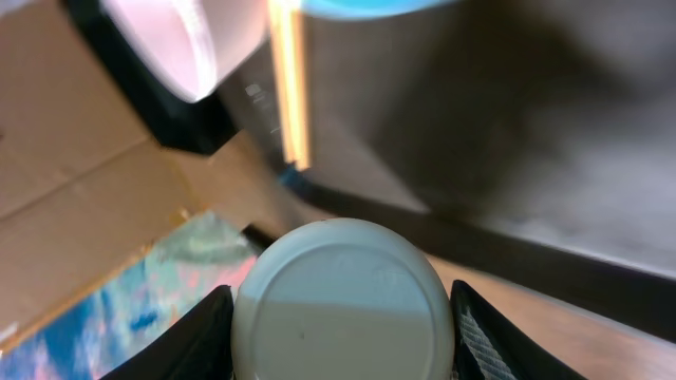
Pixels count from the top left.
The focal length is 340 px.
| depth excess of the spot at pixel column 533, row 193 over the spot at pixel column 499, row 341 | 0.05m |
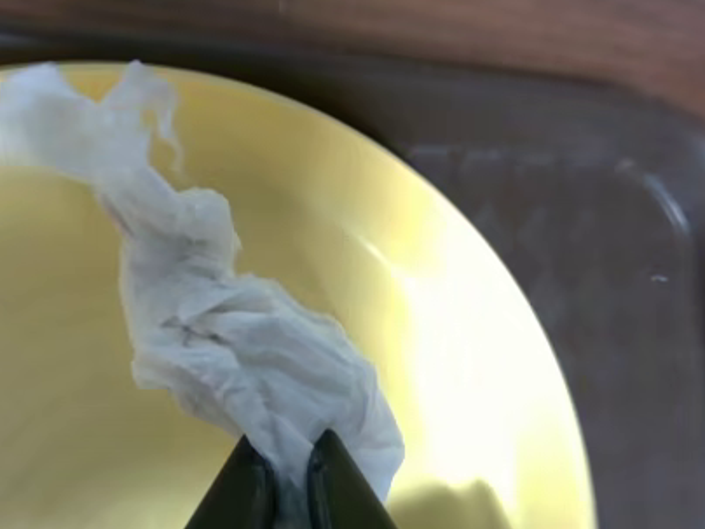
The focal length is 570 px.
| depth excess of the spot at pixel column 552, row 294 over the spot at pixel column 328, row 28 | 0.02m |
